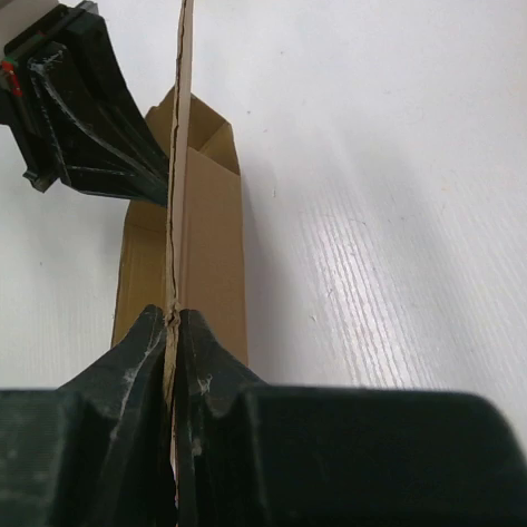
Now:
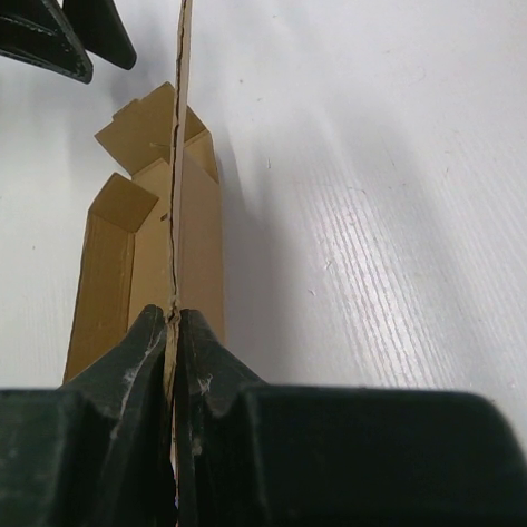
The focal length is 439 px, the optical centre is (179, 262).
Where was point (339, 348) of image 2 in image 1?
[338, 373]
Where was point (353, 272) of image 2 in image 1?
[353, 300]
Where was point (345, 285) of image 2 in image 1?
[345, 313]
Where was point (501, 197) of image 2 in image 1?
[494, 235]
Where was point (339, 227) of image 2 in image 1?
[340, 257]
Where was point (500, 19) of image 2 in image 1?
[493, 68]
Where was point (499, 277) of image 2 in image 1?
[491, 311]
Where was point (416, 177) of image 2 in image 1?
[414, 212]
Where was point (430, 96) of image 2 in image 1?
[428, 136]
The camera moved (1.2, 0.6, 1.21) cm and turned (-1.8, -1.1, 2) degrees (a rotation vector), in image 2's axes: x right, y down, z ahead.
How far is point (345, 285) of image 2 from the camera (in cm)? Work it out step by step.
Match in image 1: (345, 313)
Lens distortion: small
Corrected for the turn = (345, 313) rotated by (1.8, 1.1, -2) degrees = (356, 293)
Disparity in x = 356 - 345 = 11 px
Pixels from centre = 356 - 179 = 177 px
Depth = (focal length * move right - pixels from centre * move ahead) / disparity = (439 * 1.2 - 177 * 1.21) / 11 = (526.8 - 214.17) / 11 = 312.63 / 11 = 28.4 cm
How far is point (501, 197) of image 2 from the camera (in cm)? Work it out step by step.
Match in image 1: (494, 235)
Lens distortion: small
Corrected for the turn = (494, 235) rotated by (1.8, 1.1, -2) degrees = (506, 209)
Disparity in y = 209 - 197 = 12 px
Pixels from centre = 209 - 262 = -53 px
Depth = (focal length * move down - pixels from centre * move ahead) / disparity = (439 * 0.6 - (-53) * 1.21) / 12 = (263.4 - (-64.13)) / 12 = 327.53 / 12 = 27.3 cm
